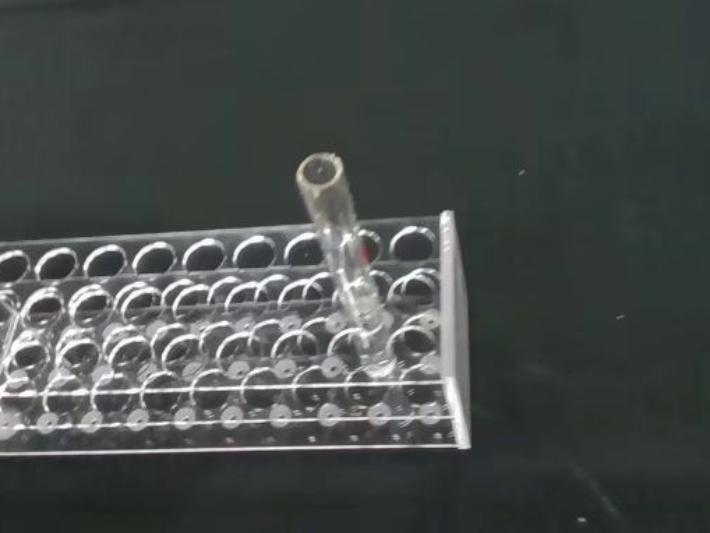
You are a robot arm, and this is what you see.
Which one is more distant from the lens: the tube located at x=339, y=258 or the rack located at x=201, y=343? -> rack
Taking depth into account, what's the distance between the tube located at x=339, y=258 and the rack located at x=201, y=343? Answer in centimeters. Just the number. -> 9.1
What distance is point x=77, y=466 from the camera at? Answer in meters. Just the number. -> 0.412
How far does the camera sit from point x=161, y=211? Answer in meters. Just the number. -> 0.490
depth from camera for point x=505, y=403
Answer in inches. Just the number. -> 15.4
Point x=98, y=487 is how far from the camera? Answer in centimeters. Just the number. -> 40.4
